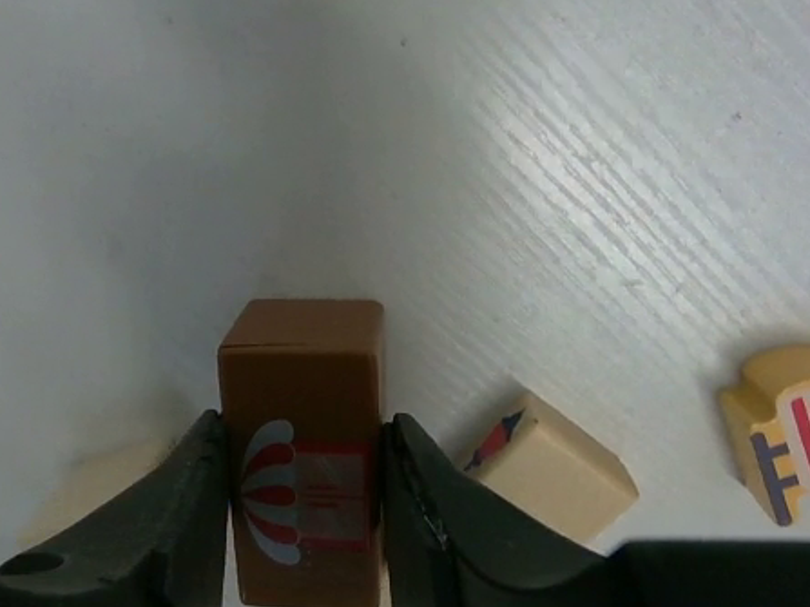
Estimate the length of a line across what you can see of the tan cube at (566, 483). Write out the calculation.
True span: about 3.1 cm
Edge pixels: (495, 429), (613, 519)
Apparent span = sqrt((613 - 495)^2 + (519 - 429)^2) = 148 px
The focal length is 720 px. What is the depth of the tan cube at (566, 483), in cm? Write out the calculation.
Distance = focal length * true span / apparent span = 720 * 3.1 / 148 = 15.1 cm
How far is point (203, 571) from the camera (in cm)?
10.2
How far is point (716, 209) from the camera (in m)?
0.139
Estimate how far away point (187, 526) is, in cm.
9.0
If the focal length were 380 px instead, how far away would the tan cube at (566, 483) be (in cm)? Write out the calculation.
Distance = focal length * true span / apparent span = 380 * 3.1 / 148 = 8.0 cm
